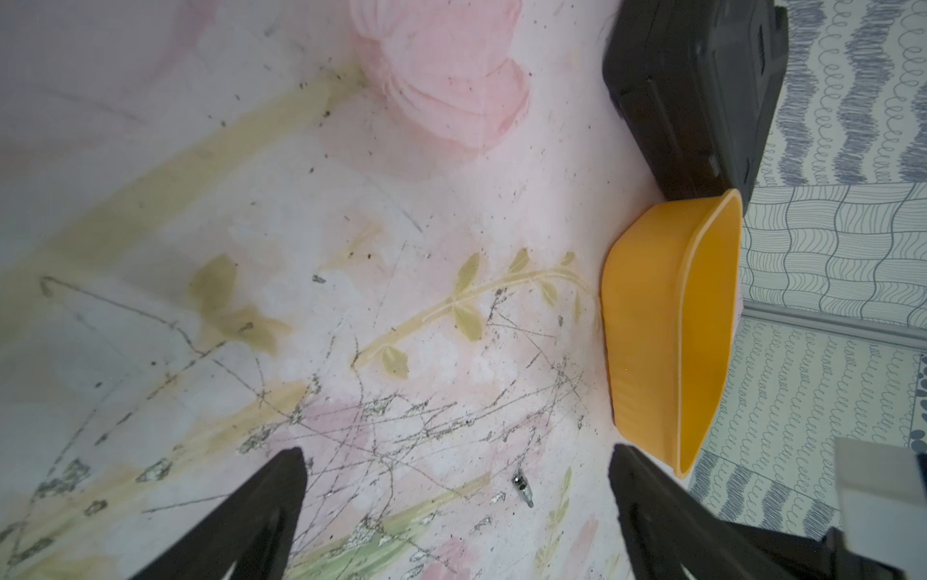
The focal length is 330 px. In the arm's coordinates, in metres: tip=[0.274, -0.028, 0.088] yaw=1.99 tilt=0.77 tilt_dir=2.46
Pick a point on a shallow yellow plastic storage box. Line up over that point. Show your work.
Shallow yellow plastic storage box: pixel (671, 264)
Going straight down, the gripper lands at: (356, 384)
Error right in the picture ~ 0.208 m
Error up in the picture ~ 0.042 m
Picture right, in the arm's axes = (cos(yaw), sin(yaw)) = (cos(1.99), sin(1.99)) = (-0.407, 0.913)
Picture up, in the arm's axes = (-sin(yaw), cos(yaw)) = (-0.913, -0.407)
Move = error right * picture right + error up * picture up = 0.208 * (-0.407, 0.913) + 0.042 * (-0.913, -0.407) = (-0.123, 0.173) m
Target = tip + move = (0.274, -0.028) + (-0.123, 0.173) = (0.151, 0.145) m
Distance to move = sqrt((-0.123)**2 + 0.173**2) = 0.212 m
Already lined up (within 0.02 m)? 0.212 >= 0.02, so no
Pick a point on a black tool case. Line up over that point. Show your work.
Black tool case: pixel (693, 67)
Going straight down, the gripper lands at: (356, 384)
Error right in the picture ~ 0.195 m
Error up in the picture ~ 0.157 m
Picture right, in the arm's axes = (cos(yaw), sin(yaw)) = (cos(1.99), sin(1.99)) = (-0.407, 0.913)
Picture up, in the arm's axes = (-sin(yaw), cos(yaw)) = (-0.913, -0.407)
Move = error right * picture right + error up * picture up = 0.195 * (-0.407, 0.913) + 0.157 * (-0.913, -0.407) = (-0.223, 0.114) m
Target = tip + move = (0.274, -0.028) + (-0.223, 0.114) = (0.051, 0.086) m
Distance to move = sqrt((-0.223)**2 + 0.114**2) = 0.250 m
Already lined up (within 0.02 m)? 0.250 >= 0.02, so no
